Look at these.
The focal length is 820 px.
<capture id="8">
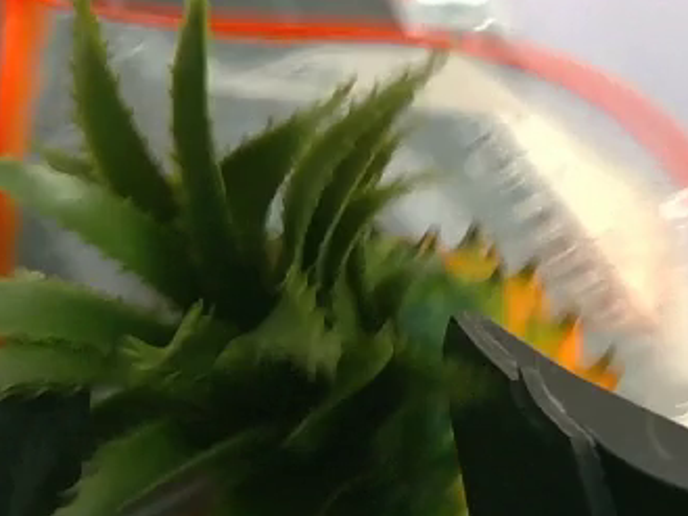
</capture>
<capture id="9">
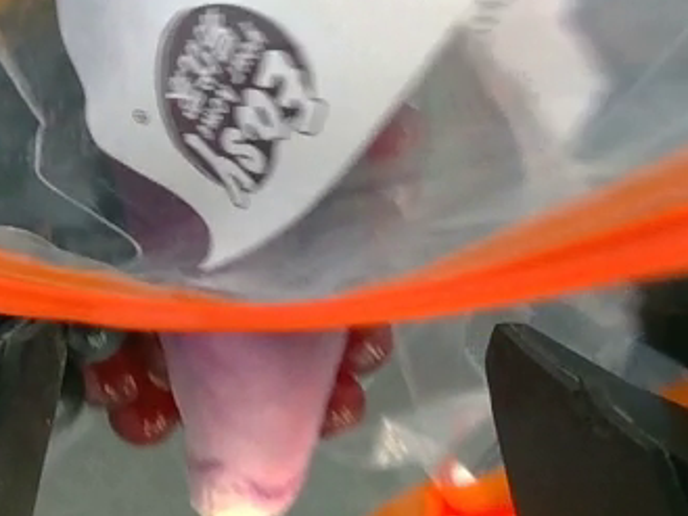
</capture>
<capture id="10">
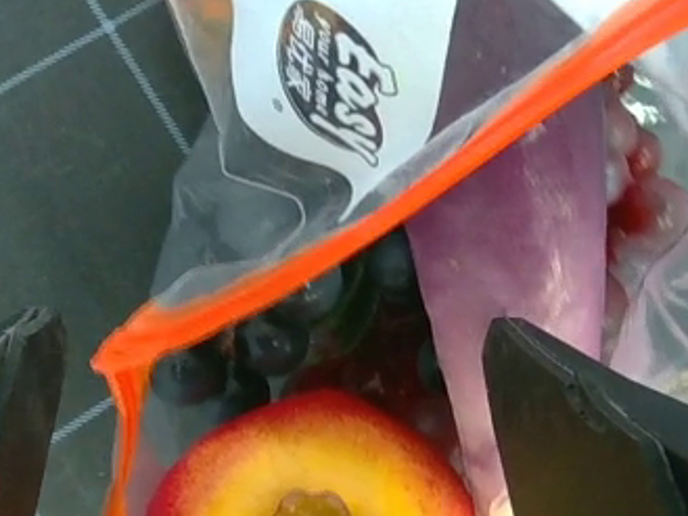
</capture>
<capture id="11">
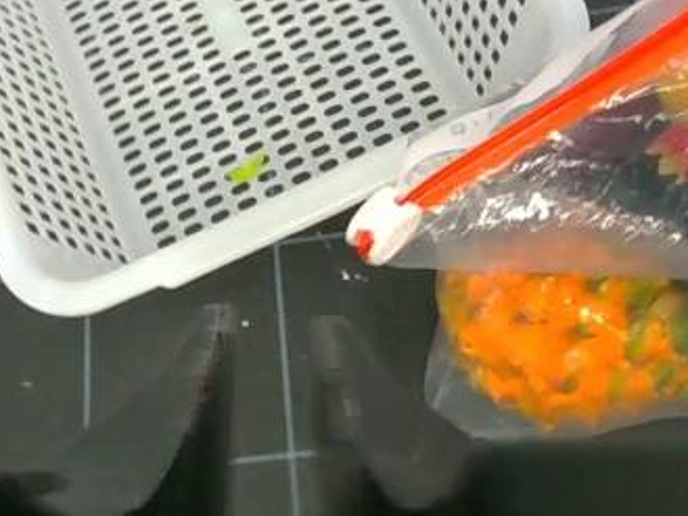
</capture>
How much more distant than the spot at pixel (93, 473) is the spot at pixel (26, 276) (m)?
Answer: 0.248 meters
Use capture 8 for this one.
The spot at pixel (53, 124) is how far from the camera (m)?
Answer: 0.242 meters
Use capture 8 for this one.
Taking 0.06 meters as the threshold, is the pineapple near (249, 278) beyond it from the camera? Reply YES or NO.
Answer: YES
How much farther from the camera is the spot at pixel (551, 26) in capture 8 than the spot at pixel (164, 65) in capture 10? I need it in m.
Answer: 0.321 meters
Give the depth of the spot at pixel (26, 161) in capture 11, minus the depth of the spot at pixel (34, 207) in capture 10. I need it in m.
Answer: 0.107 meters
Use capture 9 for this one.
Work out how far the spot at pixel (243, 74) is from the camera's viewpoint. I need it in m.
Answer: 0.121 meters
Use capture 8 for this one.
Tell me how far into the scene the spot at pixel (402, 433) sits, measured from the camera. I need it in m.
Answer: 0.152 meters
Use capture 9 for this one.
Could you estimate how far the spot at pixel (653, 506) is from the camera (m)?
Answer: 0.086 meters
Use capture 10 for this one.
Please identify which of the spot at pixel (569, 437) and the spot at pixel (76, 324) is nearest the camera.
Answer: the spot at pixel (569, 437)
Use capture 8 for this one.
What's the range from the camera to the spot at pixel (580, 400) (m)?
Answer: 0.103 meters
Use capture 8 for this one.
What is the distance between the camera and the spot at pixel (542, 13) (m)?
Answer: 0.603 meters
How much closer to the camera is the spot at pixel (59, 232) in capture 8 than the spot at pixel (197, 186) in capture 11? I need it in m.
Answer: 0.212 meters
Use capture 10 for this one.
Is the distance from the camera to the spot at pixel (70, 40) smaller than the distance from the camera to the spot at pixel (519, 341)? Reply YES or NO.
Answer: NO
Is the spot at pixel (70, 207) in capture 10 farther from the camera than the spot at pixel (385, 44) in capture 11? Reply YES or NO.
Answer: NO
